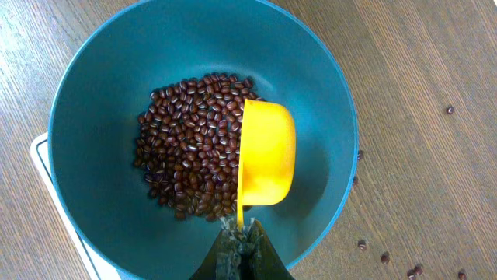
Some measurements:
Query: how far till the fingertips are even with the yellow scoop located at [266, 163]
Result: 40 millimetres.
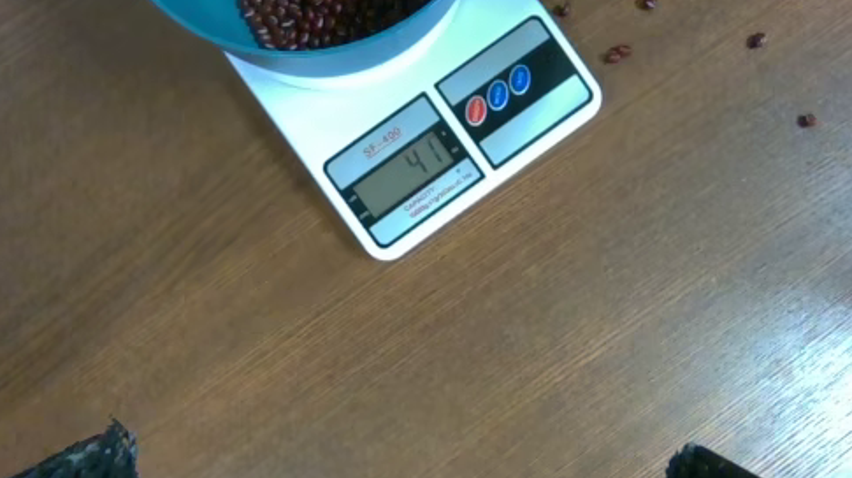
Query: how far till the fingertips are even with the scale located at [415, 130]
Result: 234 millimetres.
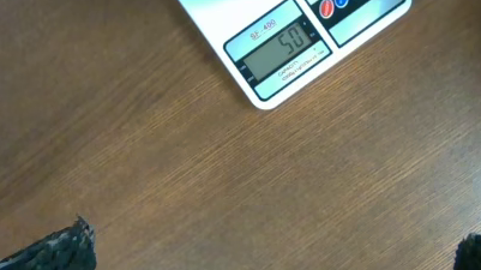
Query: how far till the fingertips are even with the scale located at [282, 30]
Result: 233 millimetres.
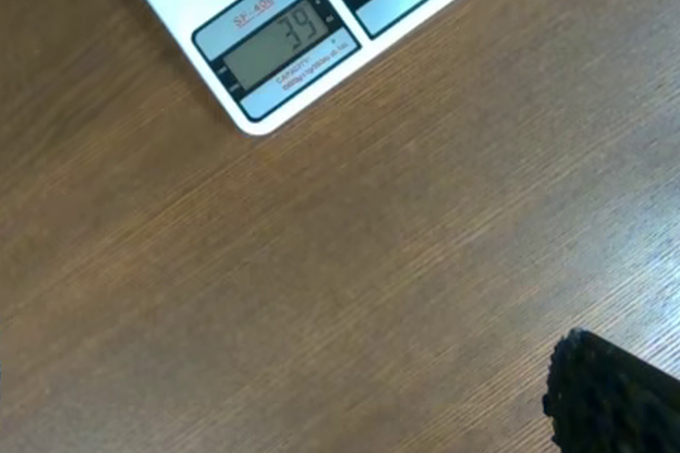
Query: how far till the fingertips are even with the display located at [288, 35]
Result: 224 millimetres.
